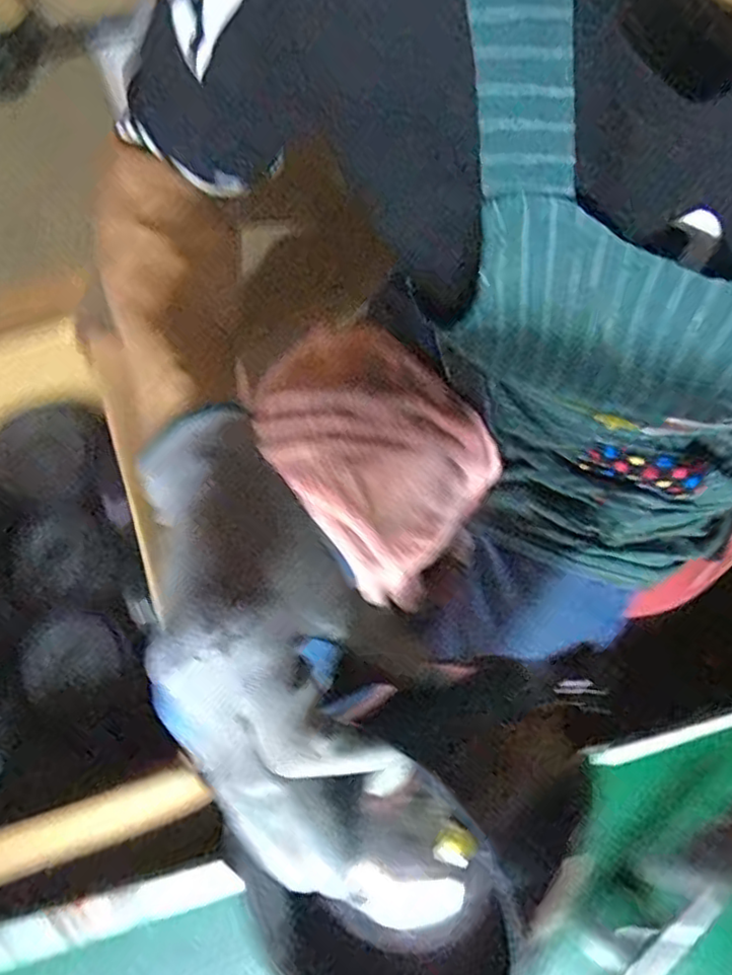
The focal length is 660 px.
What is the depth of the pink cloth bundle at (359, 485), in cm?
53.3
